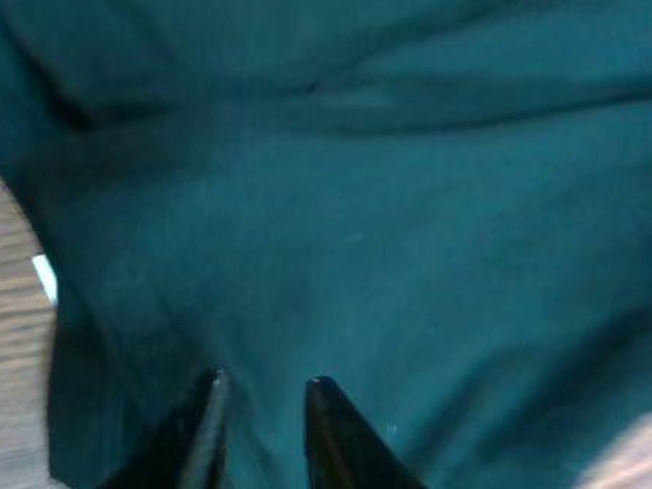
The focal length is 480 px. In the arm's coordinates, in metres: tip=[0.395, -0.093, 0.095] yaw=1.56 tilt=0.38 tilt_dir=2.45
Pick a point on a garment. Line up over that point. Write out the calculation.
Garment: pixel (361, 167)
Spot straight below the gripper: (210, 277)
Error right in the image ~ 0.061 m
Error up in the image ~ 0.042 m
Image right, in the arm's axes = (cos(yaw), sin(yaw)) = (cos(1.56), sin(1.56)) = (0.011, 1.000)
Image up, in the arm's axes = (-sin(yaw), cos(yaw)) = (-1.000, 0.011)
Move = error right * image right + error up * image up = 0.061 * (0.011, 1.000) + 0.042 * (-1.000, 0.011) = (-0.041, 0.061) m
Goal = tip + move = (0.395, -0.093) + (-0.041, 0.061) = (0.354, -0.032) m
Distance to move = sqrt((-0.041)**2 + 0.061**2) = 0.073 m
Lined up already (within 0.02 m)? 0.073 >= 0.02, so no
